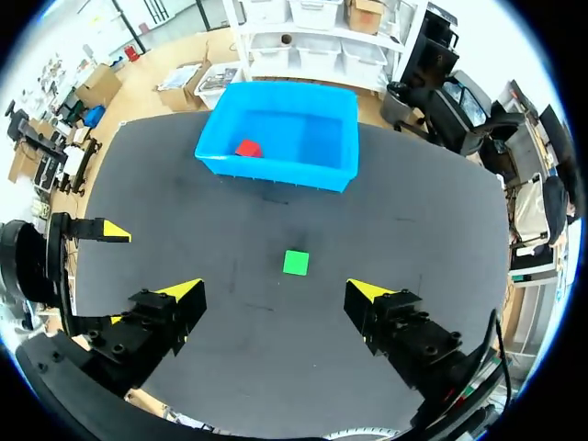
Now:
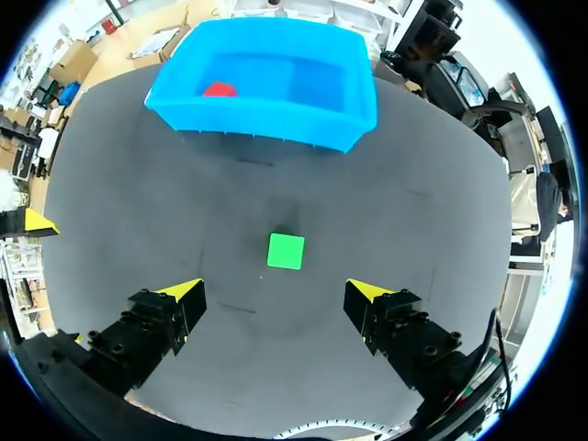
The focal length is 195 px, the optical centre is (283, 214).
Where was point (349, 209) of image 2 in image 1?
[343, 234]
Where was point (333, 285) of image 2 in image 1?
[331, 290]
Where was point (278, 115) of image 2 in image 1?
[291, 169]
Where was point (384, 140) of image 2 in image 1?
[373, 179]
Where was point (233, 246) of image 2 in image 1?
[259, 260]
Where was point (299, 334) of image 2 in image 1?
[305, 329]
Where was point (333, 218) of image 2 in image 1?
[331, 241]
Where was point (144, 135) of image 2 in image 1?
[188, 174]
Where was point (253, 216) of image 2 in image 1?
[273, 239]
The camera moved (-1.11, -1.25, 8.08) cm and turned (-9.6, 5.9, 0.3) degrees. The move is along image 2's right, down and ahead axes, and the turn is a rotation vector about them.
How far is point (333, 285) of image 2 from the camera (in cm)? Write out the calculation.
Match in image 1: (331, 290)
Lens distortion: too large to triangulate
Depth by eye ≈ 19.0 cm
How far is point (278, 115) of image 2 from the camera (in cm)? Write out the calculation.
Match in image 1: (291, 169)
Lens distortion: too large to triangulate
Depth by eye ≈ 15.5 cm
